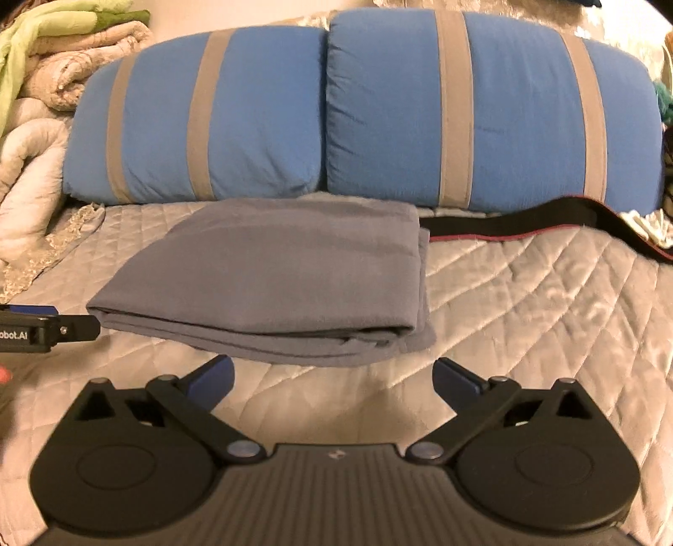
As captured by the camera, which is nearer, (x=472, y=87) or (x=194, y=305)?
(x=194, y=305)

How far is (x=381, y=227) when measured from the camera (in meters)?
0.279

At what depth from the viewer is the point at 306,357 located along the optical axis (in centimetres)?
21.3

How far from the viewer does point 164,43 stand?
0.400m

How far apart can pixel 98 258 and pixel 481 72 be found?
2.030 ft

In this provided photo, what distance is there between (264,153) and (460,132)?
0.920ft

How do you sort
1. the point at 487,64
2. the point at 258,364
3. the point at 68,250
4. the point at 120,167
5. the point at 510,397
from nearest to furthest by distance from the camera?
the point at 510,397 → the point at 258,364 → the point at 487,64 → the point at 68,250 → the point at 120,167

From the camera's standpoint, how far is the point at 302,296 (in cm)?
22.0

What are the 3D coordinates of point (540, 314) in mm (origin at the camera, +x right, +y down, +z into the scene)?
(186, 27, 237)

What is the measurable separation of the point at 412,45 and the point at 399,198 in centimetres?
23.3

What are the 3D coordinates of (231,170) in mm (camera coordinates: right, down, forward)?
(-161, -181, 452)

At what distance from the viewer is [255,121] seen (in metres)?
0.416

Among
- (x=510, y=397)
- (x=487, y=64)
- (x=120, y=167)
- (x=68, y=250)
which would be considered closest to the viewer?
(x=510, y=397)

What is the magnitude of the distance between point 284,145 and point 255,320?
31.3 cm

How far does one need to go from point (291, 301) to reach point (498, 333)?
0.165 metres

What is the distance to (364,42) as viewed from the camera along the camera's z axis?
1.156 ft

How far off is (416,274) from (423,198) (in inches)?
8.83

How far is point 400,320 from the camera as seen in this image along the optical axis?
0.615 feet

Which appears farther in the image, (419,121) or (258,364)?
(419,121)

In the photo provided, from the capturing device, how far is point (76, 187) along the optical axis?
1.570 ft

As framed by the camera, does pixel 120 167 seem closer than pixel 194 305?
No

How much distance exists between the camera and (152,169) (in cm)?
46.5

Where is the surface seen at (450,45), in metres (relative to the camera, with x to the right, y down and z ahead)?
(0.163, -0.336, 0.320)
